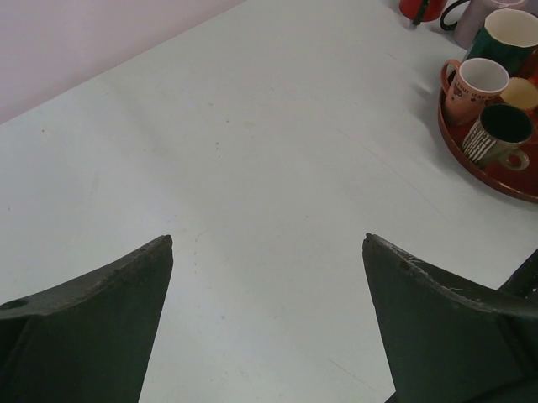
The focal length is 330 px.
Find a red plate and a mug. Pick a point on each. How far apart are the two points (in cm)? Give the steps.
Red plate: pixel (519, 185), depth ≈ 48.7 cm
Mug: pixel (503, 126), depth ≈ 45.3 cm
Offset in the image plane ≈ 9.4 cm
Depth offset = 48.7 - 45.3 = 3.4 cm
Distance = sqrt(offset in the image plane^2 + depth offset^2) = sqrt(9.4^2 + 3.4^2) = 10.0 cm
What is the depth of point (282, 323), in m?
0.418
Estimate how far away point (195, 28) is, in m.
0.663
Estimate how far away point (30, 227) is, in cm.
48.4
